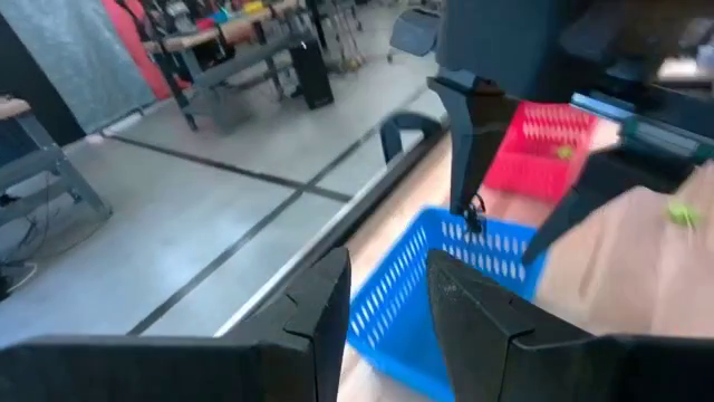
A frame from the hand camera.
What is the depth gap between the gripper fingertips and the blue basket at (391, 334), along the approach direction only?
roughly 15.0 cm
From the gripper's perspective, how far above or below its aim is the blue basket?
down: 15.0 cm
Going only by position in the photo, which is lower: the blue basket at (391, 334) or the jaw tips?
the blue basket at (391, 334)
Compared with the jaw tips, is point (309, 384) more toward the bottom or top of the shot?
bottom
